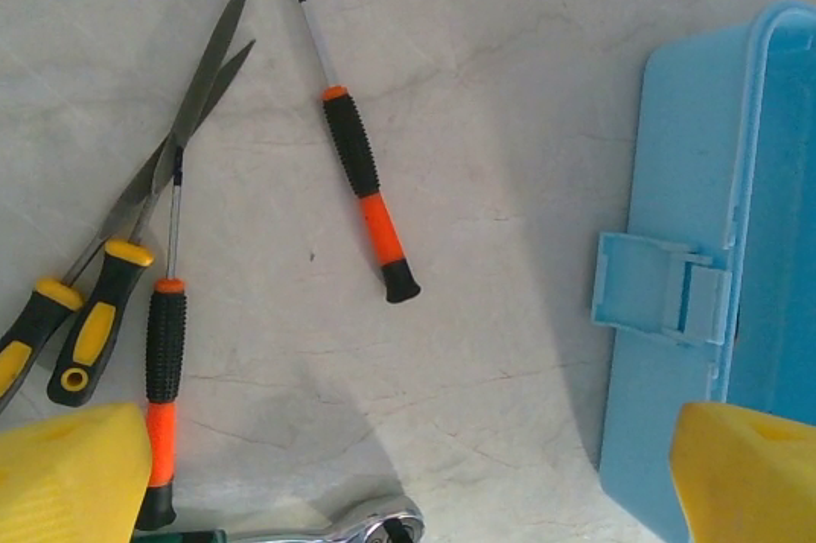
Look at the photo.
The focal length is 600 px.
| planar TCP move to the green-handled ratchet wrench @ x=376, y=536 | 1.3 cm left, 16.9 cm down |
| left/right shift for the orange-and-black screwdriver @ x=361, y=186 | 1.9 cm left |
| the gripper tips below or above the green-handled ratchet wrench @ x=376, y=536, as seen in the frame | above |
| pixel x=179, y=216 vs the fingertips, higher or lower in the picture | higher |
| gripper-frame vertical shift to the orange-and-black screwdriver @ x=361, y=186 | 2.8 cm down |
